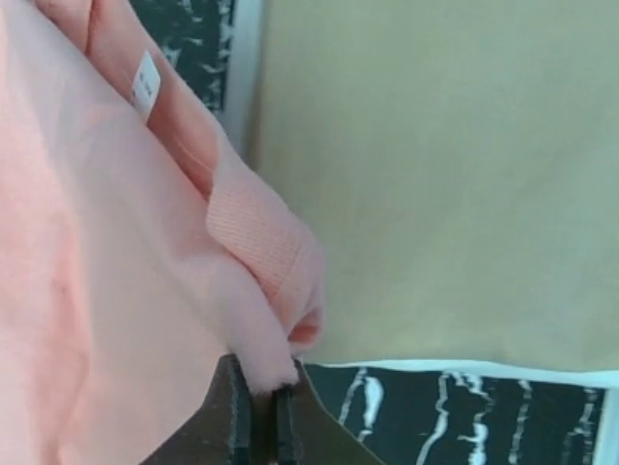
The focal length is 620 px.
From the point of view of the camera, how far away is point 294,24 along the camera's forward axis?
0.266 m

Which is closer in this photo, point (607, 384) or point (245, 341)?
point (245, 341)

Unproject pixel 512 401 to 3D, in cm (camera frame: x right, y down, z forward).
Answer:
(11.7, 9.7, 35.2)

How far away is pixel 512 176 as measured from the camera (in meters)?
0.298

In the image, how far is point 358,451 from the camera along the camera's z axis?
0.088 metres

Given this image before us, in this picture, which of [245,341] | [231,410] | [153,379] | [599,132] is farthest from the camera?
[599,132]

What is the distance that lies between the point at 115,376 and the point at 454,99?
19.7 cm

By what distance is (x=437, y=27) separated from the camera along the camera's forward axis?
0.286m

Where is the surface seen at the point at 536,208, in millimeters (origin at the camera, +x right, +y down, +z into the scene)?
(108, -11, 302)

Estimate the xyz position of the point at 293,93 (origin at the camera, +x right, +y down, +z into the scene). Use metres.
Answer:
(-0.007, -0.058, 0.265)

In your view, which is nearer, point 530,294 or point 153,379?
point 153,379

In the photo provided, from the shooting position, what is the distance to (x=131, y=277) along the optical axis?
0.531 feet

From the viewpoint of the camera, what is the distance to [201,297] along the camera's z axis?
0.138 m

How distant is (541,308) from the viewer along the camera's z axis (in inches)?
11.86

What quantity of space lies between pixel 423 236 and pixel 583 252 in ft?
0.288

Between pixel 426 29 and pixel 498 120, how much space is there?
53 millimetres

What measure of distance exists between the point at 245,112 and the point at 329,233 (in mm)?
64

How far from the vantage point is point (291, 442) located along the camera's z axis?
0.090 metres

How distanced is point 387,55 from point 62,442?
0.203m

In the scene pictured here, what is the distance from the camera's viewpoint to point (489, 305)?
292 millimetres

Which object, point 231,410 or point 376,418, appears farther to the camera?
point 376,418

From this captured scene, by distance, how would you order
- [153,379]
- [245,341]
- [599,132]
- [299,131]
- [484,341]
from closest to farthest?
[245,341] → [153,379] → [299,131] → [484,341] → [599,132]

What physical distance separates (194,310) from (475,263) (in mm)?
178
